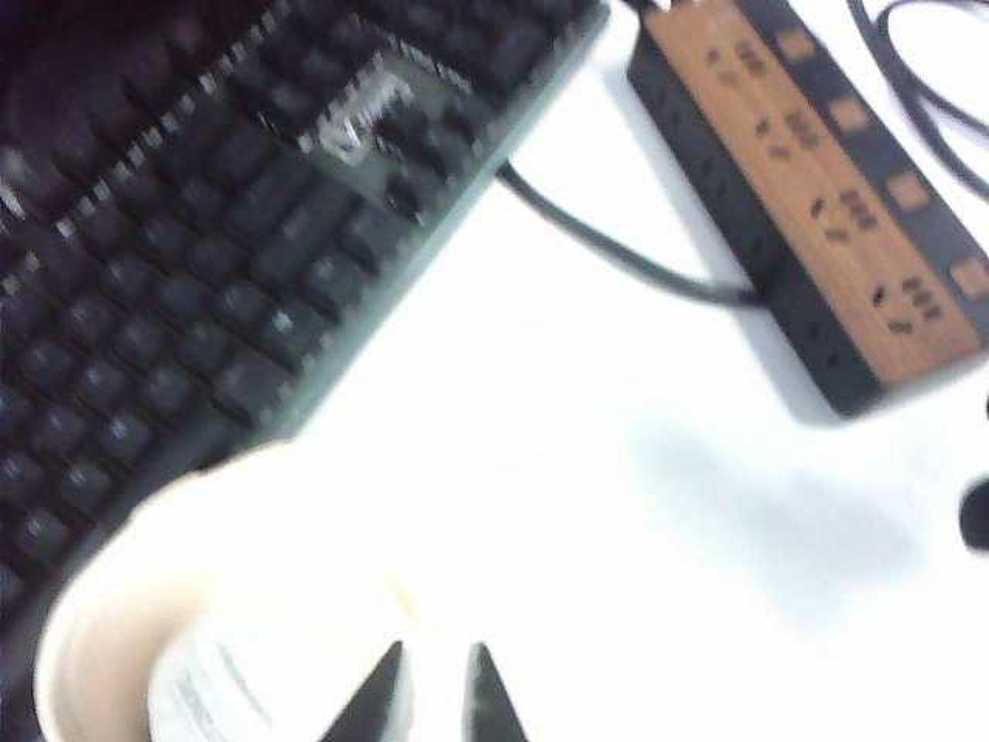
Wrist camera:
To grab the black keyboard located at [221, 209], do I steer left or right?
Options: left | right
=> left
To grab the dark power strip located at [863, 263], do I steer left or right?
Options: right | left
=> right
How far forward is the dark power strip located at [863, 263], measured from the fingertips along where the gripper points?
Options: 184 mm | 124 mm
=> 184 mm
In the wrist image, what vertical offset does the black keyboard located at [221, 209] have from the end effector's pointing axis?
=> Up 7 mm.
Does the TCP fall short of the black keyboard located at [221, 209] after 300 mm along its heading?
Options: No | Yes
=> No
